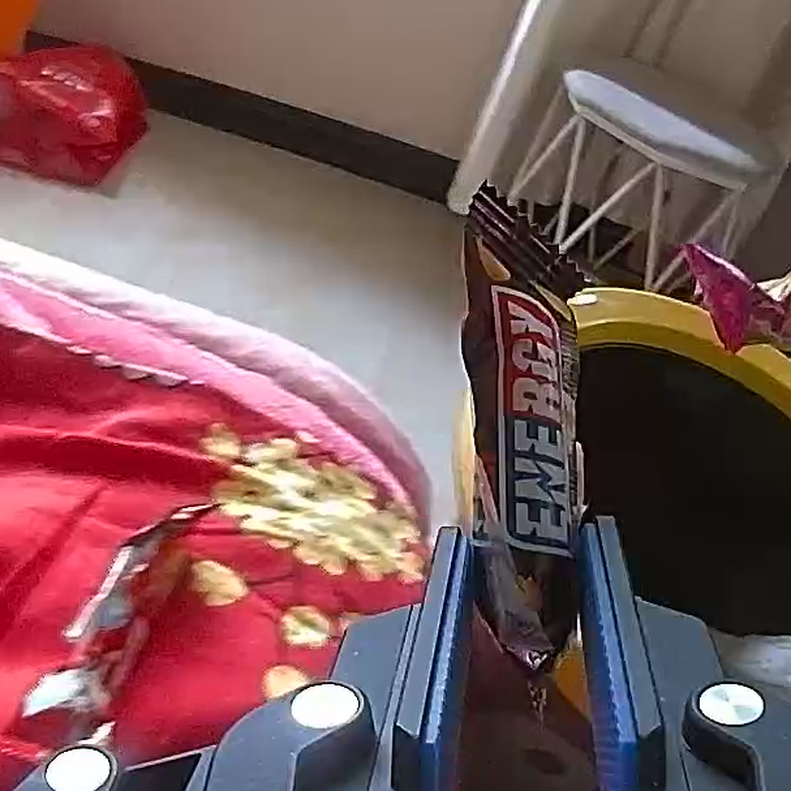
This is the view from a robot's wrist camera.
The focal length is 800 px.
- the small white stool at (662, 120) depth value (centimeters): 102
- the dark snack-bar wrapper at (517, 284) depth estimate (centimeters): 13
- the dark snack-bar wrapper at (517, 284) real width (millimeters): 15
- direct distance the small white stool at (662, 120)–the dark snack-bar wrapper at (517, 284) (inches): 38
